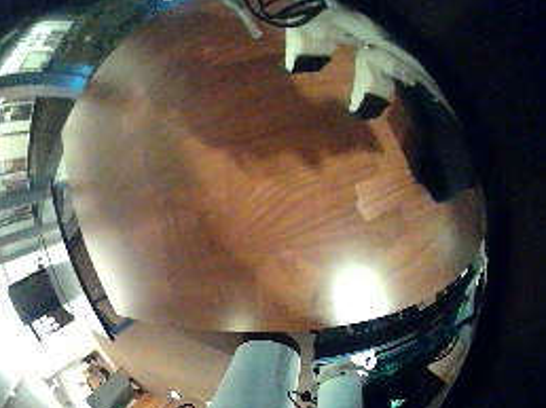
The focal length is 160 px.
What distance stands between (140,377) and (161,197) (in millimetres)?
5136

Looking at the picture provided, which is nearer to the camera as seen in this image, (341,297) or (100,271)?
(341,297)

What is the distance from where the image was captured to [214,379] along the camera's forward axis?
42.56 inches

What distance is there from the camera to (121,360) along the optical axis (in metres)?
1.35

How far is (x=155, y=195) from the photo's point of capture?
0.17 metres

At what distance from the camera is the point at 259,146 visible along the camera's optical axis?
15.9cm

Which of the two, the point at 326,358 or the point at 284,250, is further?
the point at 326,358

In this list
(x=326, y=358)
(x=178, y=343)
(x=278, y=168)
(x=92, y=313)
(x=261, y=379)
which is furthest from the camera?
(x=178, y=343)

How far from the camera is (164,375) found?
1198 mm

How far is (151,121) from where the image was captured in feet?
0.54

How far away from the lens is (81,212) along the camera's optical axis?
0.19m

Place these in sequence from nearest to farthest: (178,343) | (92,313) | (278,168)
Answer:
(278,168) < (92,313) < (178,343)

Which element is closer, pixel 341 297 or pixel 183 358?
pixel 341 297

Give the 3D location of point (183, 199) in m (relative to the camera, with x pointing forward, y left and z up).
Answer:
(0.167, 0.102, 0.009)

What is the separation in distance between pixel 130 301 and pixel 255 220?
319 mm

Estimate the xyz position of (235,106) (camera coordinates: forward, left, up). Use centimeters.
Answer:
(15.7, 3.0, 10.3)

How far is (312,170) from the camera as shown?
0.514 feet

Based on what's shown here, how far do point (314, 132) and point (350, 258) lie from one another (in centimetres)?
12.3

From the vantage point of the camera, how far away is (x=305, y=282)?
0.16 meters

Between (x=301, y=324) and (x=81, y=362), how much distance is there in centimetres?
823.9

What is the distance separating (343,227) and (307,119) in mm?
104

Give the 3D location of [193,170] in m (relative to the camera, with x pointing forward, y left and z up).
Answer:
(0.164, 0.084, 0.042)

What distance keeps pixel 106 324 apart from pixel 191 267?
723 millimetres
